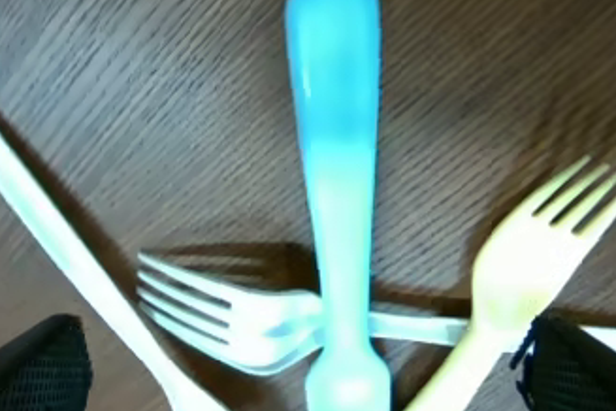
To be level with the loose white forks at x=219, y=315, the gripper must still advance 57 mm.
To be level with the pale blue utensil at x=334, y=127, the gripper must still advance 62 mm.
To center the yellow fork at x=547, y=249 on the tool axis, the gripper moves 63 mm right and 27 mm down.
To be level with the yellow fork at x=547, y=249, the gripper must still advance 60 mm.
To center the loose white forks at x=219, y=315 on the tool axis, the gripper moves 25 mm left and 48 mm down.
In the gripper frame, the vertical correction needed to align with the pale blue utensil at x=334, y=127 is 7 mm up.
